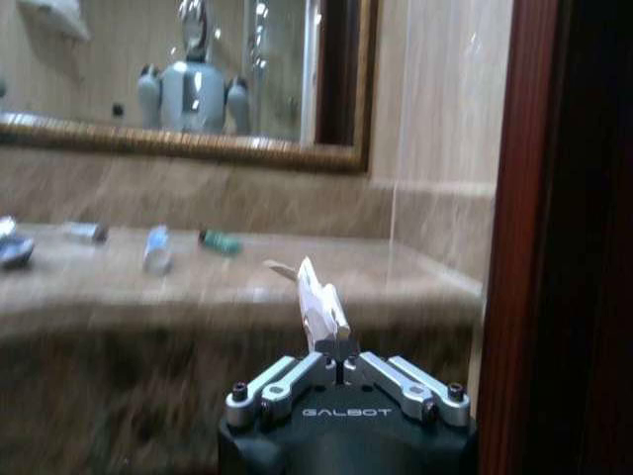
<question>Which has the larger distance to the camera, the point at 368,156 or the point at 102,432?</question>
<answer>the point at 368,156</answer>
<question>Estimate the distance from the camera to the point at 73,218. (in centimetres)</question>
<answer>71.7 centimeters</answer>
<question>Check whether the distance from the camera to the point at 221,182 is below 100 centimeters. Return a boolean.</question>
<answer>true</answer>
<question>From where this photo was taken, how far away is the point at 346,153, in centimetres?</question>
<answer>81.7 centimeters</answer>
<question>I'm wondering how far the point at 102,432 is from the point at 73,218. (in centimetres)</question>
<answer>44.7 centimeters</answer>
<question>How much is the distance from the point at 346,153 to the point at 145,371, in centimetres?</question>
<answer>57.1 centimeters</answer>
